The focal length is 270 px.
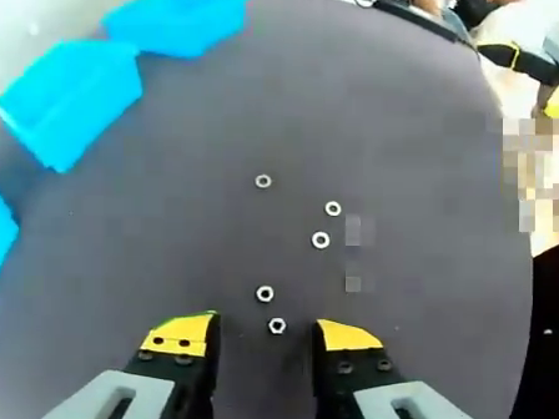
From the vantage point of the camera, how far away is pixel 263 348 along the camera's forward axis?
0.122 meters

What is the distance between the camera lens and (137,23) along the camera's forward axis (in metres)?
0.213

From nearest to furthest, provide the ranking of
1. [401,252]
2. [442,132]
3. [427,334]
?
[427,334] → [401,252] → [442,132]

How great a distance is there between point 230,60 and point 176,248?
8.02 inches

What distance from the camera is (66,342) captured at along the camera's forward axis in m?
0.104

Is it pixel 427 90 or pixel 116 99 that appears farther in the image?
pixel 427 90

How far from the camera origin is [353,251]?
153 mm

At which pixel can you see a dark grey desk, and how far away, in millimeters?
(388, 129), 210 millimeters

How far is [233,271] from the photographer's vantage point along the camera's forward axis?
0.141m

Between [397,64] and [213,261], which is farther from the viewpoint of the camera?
[397,64]

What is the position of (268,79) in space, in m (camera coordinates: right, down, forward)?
(-0.009, -0.123, 0.229)

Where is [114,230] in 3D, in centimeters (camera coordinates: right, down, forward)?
(-10.4, 1.3, 14.4)

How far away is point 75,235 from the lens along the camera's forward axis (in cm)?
13.8

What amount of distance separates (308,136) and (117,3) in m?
0.526

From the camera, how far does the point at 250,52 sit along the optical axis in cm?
25.3

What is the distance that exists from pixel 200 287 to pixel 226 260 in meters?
0.021

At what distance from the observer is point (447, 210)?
0.175 meters

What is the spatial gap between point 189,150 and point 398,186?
0.154 metres
